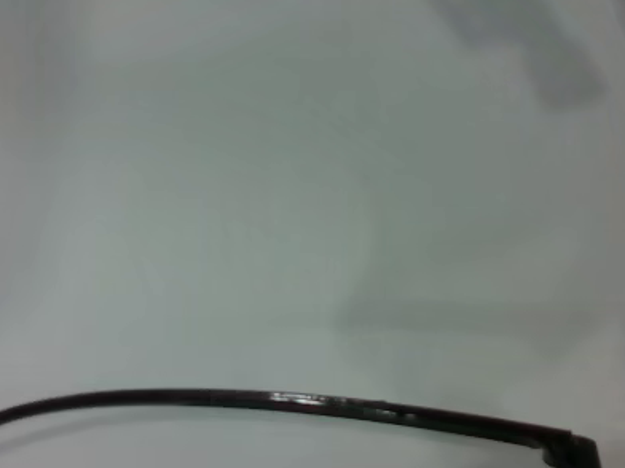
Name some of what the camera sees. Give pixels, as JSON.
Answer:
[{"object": "glasses", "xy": [267, 398]}]

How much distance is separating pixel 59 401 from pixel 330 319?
6.1 cm

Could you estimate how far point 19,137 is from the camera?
21.9cm

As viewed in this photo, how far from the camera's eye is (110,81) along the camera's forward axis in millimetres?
227

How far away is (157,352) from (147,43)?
75mm

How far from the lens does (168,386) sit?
0.206 meters

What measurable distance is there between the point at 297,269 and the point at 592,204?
0.075 m

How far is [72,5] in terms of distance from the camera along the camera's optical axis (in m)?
0.232

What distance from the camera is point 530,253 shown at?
9.01 inches

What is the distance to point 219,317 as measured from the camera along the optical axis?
21.2 cm

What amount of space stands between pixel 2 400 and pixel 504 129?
0.435ft

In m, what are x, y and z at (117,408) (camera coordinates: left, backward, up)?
(0.041, -0.203, -0.037)

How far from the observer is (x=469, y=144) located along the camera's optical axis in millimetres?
236

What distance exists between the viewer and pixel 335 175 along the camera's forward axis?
0.228m

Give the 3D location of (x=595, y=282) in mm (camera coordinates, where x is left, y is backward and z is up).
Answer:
(-67, -229, -12)
